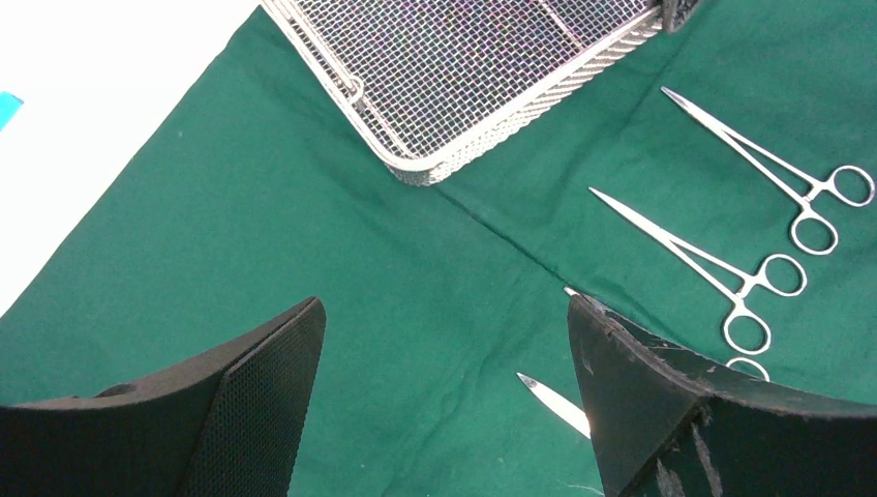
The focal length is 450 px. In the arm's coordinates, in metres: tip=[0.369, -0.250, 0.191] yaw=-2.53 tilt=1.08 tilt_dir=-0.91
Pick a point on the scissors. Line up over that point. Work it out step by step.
Scissors: pixel (726, 134)
Going straight down, the gripper lands at: (466, 326)
Error right in the image ≈ 0.192 m
Error up in the image ≈ 0.138 m
Image right, in the arm's axes = (cos(yaw), sin(yaw)) = (cos(-2.53), sin(-2.53)) = (-0.819, -0.574)
Image up, in the arm's axes = (-sin(yaw), cos(yaw)) = (0.574, -0.819)
Move = error right × image right + error up × image up = 0.192 × (-0.819, -0.574) + 0.138 × (0.574, -0.819) = (-0.078, -0.223) m
New position = tip + move = (0.369, -0.250) + (-0.078, -0.223) = (0.291, -0.473) m
Distance to move = √((-0.078)² + (-0.223)²) = 0.236 m
Lined up before the move (within 0.02 m)? 0.236 ≥ 0.02, so no
